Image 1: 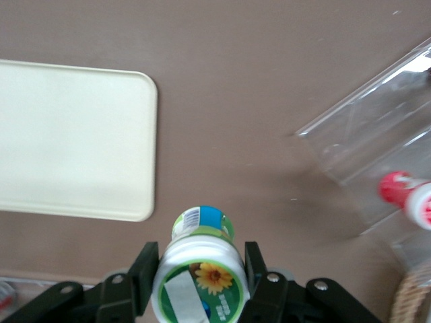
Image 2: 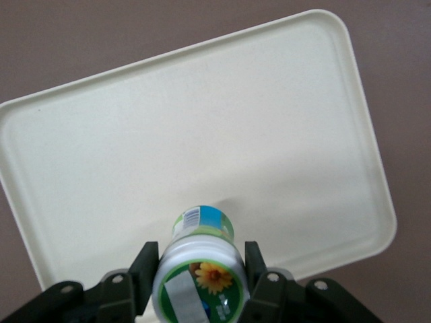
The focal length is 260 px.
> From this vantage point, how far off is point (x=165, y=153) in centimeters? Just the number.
27.7
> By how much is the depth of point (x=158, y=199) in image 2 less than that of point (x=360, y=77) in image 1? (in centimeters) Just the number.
15.5
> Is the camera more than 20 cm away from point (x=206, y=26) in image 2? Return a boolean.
true
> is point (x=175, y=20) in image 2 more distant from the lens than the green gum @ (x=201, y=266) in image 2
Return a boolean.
true
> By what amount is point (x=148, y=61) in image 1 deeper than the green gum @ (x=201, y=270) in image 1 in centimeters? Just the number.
29.9
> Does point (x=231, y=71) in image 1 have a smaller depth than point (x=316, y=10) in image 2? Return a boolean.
false
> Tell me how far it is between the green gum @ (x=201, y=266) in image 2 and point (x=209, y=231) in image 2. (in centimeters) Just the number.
3.0
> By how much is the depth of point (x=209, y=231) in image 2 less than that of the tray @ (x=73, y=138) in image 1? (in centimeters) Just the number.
29.8
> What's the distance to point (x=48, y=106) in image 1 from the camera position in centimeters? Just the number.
45.0
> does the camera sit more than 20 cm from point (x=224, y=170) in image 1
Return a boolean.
true
